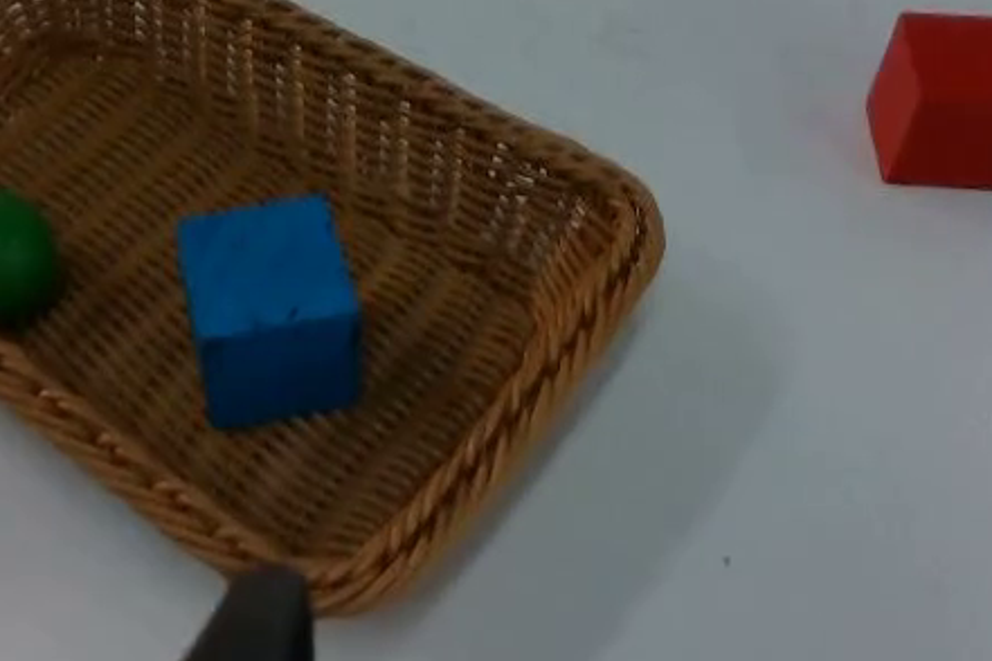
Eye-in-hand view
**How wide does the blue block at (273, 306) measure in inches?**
2.0

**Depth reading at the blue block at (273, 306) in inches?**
16.4

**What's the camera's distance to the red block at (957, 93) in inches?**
20.5

